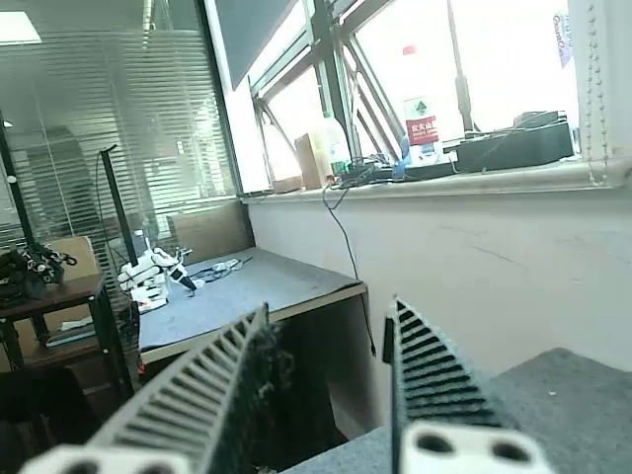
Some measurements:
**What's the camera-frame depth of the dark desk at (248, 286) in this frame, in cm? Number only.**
136.3

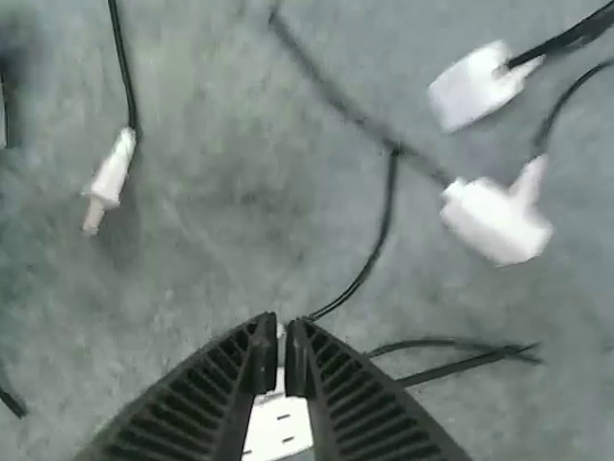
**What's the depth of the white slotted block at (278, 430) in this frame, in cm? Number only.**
25.6

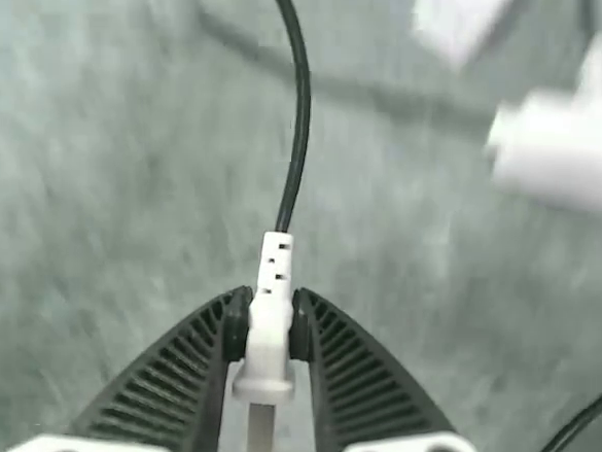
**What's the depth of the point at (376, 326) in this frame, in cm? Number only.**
18.7

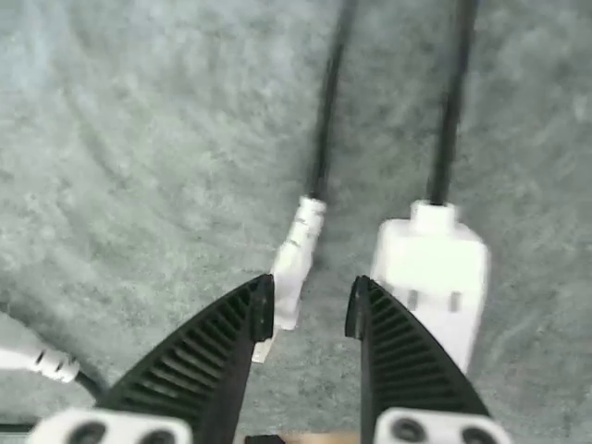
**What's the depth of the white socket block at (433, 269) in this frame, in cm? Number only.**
12.1

